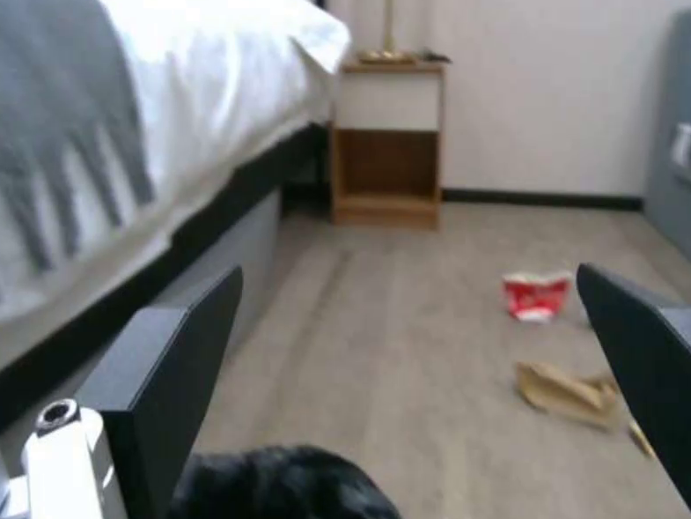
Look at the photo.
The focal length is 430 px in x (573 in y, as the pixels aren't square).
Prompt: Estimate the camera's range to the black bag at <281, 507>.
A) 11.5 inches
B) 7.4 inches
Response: A

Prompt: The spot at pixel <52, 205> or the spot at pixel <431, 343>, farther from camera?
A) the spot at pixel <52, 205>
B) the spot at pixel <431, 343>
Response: B

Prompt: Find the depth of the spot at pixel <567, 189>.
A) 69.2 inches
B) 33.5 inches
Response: A

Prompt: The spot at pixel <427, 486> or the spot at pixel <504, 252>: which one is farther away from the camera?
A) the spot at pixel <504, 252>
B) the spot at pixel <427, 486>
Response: A

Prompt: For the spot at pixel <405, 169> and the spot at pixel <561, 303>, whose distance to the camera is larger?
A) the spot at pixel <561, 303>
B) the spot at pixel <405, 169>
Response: B

